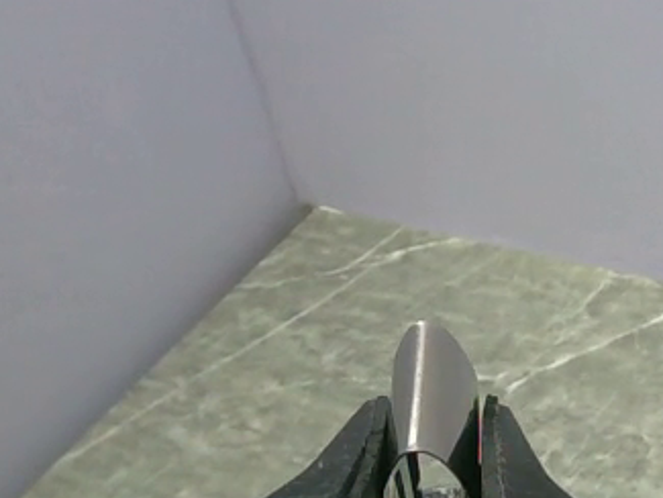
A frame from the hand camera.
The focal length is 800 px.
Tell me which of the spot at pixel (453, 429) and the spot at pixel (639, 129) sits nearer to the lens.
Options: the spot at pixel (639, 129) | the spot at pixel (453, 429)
the spot at pixel (453, 429)
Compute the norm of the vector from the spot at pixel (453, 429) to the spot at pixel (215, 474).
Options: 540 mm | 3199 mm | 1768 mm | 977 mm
540 mm
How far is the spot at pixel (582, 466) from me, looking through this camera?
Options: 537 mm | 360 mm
537 mm
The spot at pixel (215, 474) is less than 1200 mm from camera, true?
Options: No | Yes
Yes
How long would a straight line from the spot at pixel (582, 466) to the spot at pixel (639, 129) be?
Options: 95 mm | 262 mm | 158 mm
262 mm
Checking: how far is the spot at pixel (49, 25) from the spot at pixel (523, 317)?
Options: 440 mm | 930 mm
440 mm
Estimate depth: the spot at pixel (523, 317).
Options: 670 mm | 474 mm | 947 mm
670 mm
